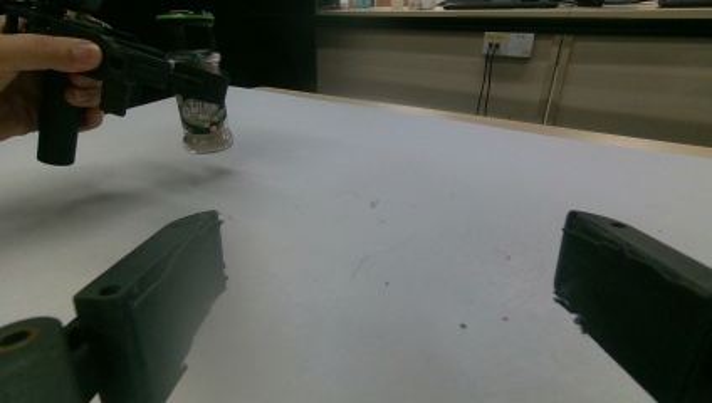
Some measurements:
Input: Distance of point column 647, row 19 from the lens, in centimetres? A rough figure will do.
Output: 114 centimetres, roughly.
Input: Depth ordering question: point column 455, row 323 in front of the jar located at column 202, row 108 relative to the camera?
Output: yes
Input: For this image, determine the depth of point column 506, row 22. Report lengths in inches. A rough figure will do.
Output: It's 52 inches away.
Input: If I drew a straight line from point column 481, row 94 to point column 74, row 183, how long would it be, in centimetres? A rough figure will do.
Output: Just about 143 centimetres.
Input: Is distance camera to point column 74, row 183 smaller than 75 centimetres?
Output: yes
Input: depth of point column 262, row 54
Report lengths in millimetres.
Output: The camera is 1197 millimetres from point column 262, row 54.
